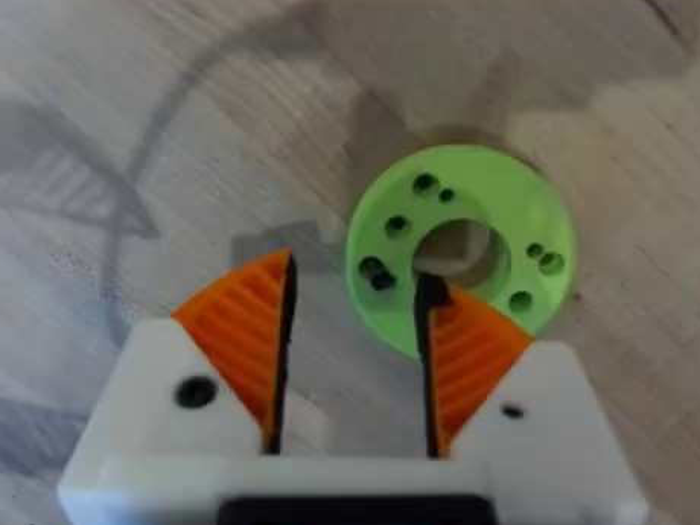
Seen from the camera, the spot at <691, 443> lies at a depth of 26 centimetres.
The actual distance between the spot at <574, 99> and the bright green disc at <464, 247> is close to 7 centimetres.
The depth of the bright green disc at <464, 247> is 23 centimetres.
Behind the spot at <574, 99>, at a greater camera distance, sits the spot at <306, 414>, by 5 centimetres.
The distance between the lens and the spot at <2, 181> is 23 centimetres.
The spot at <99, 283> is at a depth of 24 centimetres.
